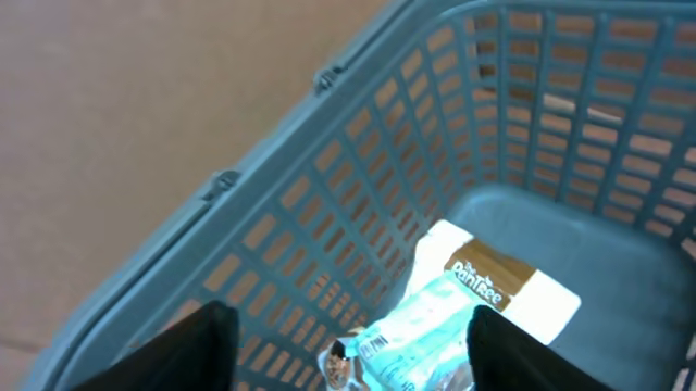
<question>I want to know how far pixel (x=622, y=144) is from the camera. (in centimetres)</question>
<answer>Roughly 29.4cm.</answer>
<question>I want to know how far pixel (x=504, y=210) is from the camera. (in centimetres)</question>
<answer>Roughly 41.7cm.</answer>
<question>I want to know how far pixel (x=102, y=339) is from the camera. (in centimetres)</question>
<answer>Roughly 18.7cm.</answer>
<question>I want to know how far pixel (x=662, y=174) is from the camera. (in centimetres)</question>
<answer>Roughly 28.9cm.</answer>
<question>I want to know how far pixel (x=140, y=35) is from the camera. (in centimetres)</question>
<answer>Roughly 25.9cm.</answer>
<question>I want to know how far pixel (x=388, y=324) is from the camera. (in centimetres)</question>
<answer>Roughly 32.3cm.</answer>
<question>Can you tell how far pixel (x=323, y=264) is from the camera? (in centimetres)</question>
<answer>It's roughly 30.0cm from the lens.</answer>
